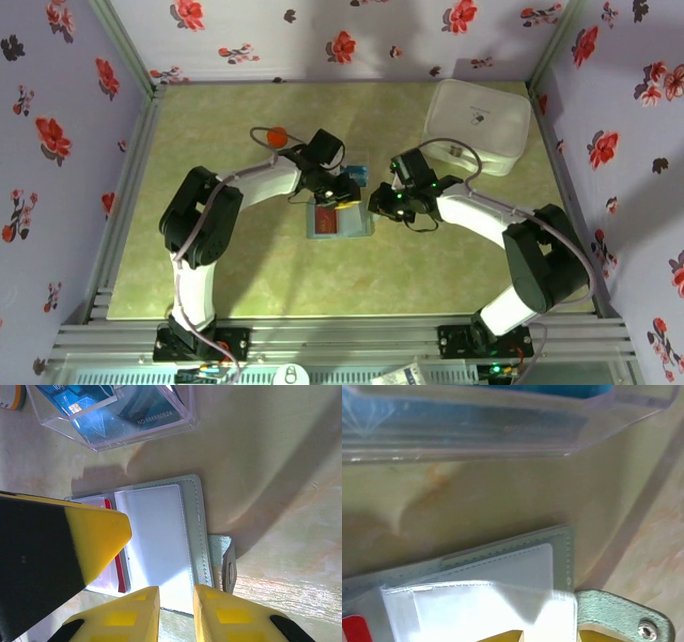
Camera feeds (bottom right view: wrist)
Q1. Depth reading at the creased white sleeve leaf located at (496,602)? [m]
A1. 0.116

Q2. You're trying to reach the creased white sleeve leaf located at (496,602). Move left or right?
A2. left

